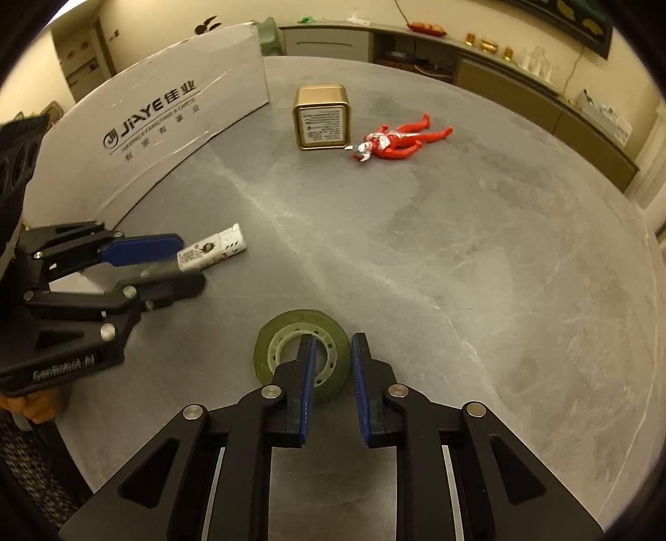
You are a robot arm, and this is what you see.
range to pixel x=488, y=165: 204 millimeters
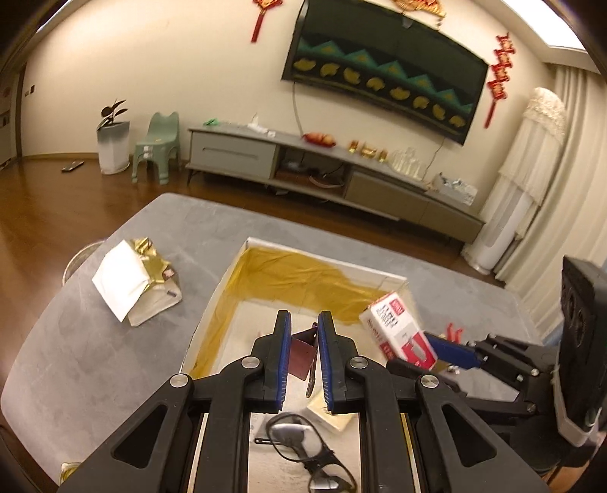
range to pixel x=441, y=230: 1523 millimeters
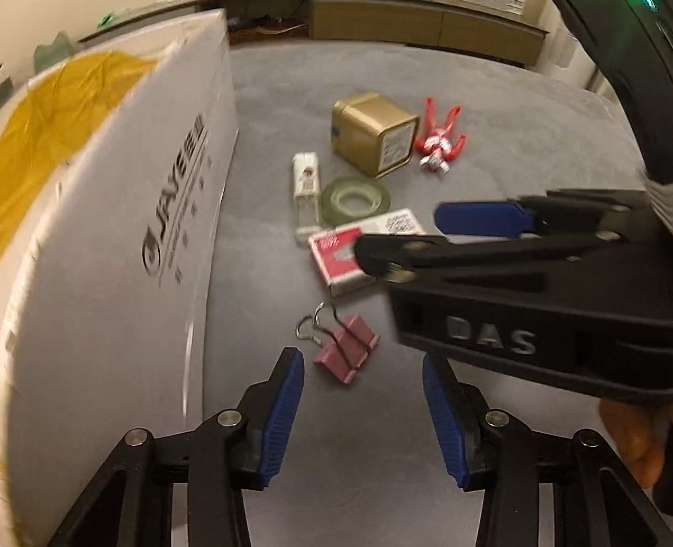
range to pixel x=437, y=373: 98 millimeters
